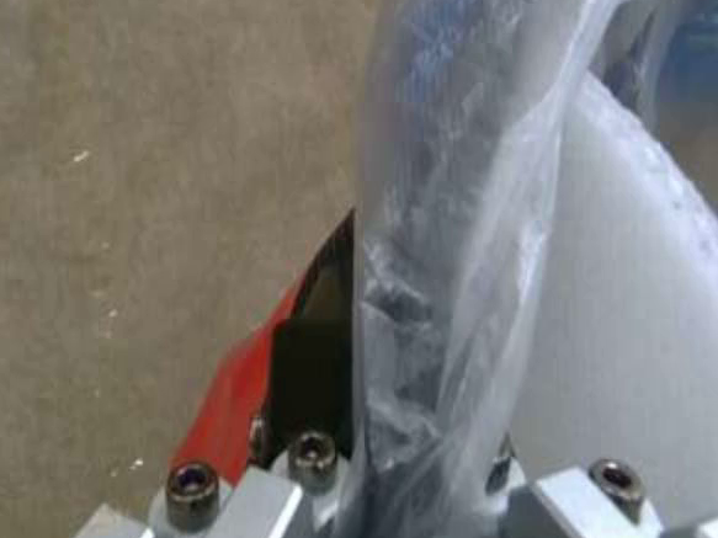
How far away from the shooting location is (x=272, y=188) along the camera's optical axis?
663 mm

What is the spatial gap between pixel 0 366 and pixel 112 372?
9.1 centimetres

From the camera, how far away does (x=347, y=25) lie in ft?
2.741

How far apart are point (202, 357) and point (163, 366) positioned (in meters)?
0.036

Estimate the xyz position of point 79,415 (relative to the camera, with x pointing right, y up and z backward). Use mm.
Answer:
(-237, -92, -482)

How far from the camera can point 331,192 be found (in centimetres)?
68.9

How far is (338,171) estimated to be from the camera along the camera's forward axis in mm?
707

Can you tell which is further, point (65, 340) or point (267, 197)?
point (267, 197)

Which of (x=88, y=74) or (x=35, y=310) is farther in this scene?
(x=88, y=74)

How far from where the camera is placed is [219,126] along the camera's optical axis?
0.680 metres

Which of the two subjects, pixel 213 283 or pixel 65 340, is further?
pixel 213 283

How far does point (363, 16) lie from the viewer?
33.69 inches

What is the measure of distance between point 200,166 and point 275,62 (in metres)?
0.172

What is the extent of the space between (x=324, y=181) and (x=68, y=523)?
15.15 inches

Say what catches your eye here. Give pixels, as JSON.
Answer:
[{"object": "trash bin", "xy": [478, 112]}, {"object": "stitched white slipper", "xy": [663, 358]}]

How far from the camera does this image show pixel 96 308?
1.735 feet

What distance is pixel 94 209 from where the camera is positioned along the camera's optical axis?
0.575 m

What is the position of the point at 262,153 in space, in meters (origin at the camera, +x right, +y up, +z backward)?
(-0.112, 0.099, -0.682)
